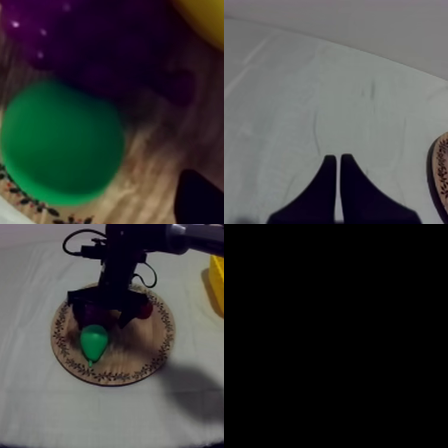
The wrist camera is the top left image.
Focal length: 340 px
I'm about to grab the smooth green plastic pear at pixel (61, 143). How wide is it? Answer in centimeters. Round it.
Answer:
About 6 centimeters.
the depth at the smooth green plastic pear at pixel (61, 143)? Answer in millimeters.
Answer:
About 151 millimeters.
